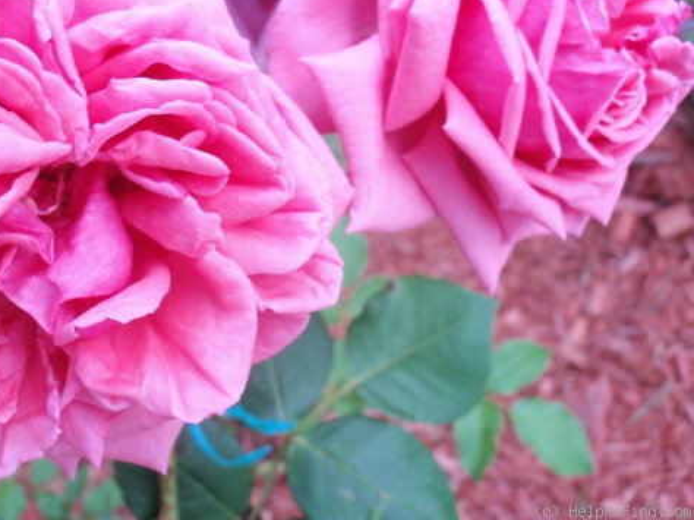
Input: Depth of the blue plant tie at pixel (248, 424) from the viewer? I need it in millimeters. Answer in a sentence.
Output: In this image, the depth of the blue plant tie at pixel (248, 424) is roughly 307 millimeters.
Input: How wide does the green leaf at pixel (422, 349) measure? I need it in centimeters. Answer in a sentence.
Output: For the green leaf at pixel (422, 349), the width is 3.3 centimeters.
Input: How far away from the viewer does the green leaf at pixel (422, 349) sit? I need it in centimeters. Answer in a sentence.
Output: In this image, the depth of the green leaf at pixel (422, 349) is roughly 32.5 centimeters.
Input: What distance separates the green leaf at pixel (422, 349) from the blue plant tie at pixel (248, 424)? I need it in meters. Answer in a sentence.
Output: The distance from the green leaf at pixel (422, 349) to the blue plant tie at pixel (248, 424) is 0.047 meters.
